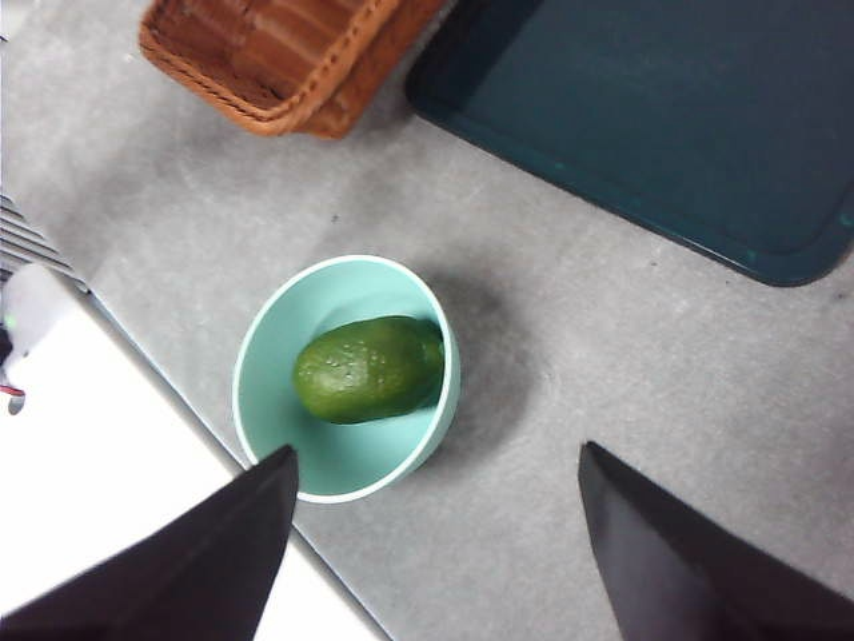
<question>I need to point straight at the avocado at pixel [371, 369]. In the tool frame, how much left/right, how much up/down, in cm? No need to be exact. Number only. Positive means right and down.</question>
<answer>(-3, 5)</answer>
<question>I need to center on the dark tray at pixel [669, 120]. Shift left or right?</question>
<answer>right</answer>
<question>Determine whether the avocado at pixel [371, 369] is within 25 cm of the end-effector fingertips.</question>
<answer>yes</answer>
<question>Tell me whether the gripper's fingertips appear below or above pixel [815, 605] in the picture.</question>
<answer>above</answer>
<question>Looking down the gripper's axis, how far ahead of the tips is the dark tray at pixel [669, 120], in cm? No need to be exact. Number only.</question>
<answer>23</answer>
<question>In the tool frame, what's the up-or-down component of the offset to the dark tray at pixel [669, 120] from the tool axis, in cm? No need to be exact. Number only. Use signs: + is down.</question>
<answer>-5</answer>
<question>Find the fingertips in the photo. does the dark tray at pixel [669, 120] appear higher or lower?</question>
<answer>higher</answer>
